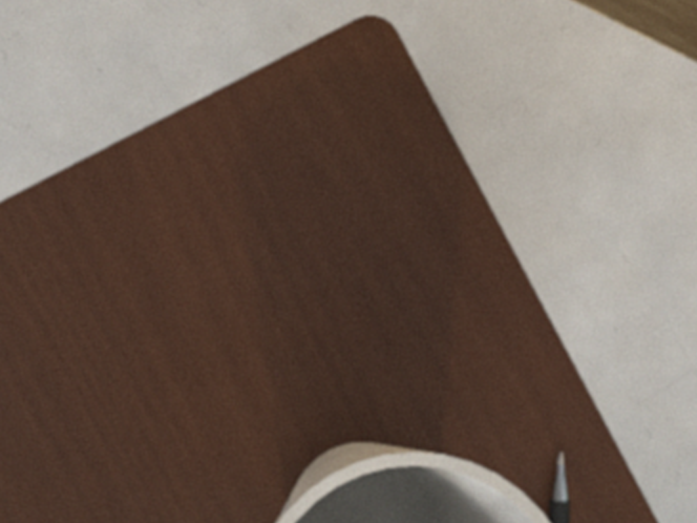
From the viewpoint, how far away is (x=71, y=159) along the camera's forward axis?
0.932 ft

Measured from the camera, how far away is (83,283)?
28.0 centimetres

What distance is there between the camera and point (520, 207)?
0.297 meters

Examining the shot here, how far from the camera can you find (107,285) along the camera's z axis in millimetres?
280

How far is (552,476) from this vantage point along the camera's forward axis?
0.943 ft

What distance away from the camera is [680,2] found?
23.04 inches

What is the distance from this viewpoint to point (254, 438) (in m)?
0.279
